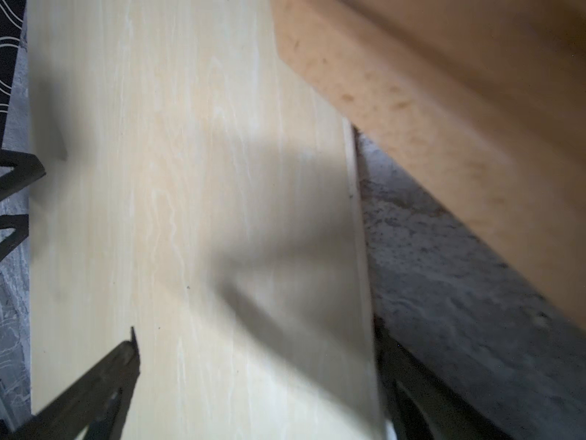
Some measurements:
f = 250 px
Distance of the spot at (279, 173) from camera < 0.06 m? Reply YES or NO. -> NO.
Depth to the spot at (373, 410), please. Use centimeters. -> I'd estimate 10.0 cm.
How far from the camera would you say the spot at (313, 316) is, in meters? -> Roughly 0.107 m.
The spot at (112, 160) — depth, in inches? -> Roughly 6.0 in from the viewpoint.
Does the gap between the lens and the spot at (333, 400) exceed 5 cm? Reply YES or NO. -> YES.
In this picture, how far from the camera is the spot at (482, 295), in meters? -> Estimated at 0.091 m.
